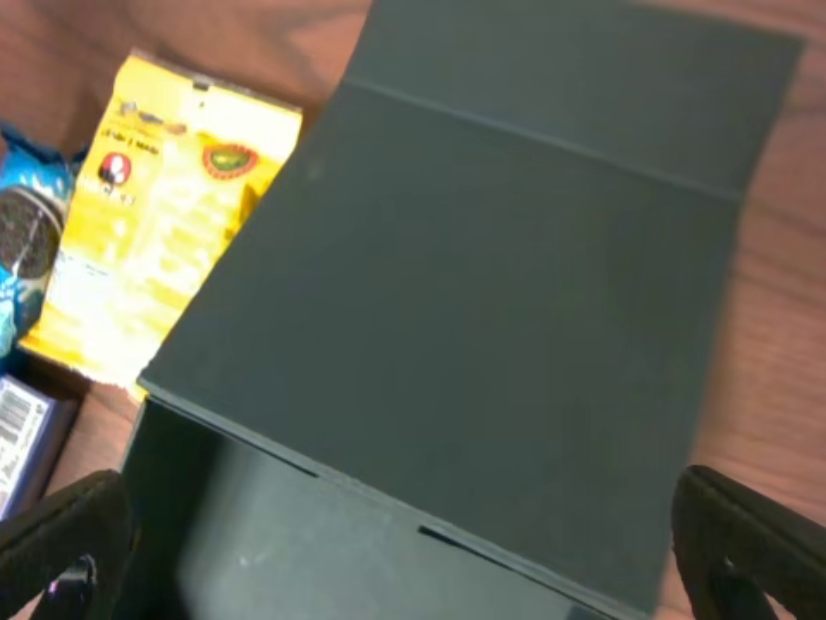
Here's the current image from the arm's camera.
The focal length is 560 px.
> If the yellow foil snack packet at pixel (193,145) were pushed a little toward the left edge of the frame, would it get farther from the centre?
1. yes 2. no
1
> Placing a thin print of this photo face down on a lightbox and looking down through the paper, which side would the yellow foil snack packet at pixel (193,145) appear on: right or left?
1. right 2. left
1
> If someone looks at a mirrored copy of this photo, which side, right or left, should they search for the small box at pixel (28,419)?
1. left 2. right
2
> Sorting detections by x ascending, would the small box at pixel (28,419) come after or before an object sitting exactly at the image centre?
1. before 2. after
1
